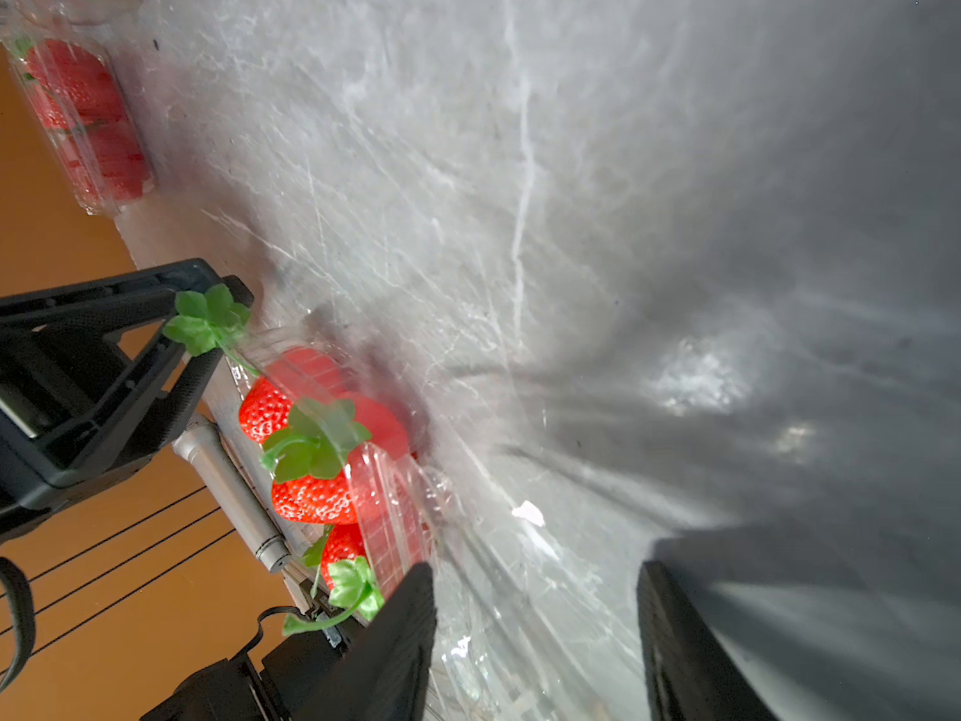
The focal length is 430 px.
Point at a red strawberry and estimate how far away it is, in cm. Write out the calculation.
Position in the image: (64, 67)
Edges: (63, 99), (98, 58)
Apparent size = √((98 − 63)² + (99 − 58)²) = 54 px
Physical size ≈ 3.4 cm
Distance = focal length × physical size / apparent size = 430 × 3.4 / 54 = 27.1 cm
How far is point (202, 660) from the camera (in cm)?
58.8
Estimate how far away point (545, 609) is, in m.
0.14
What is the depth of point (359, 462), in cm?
12.5
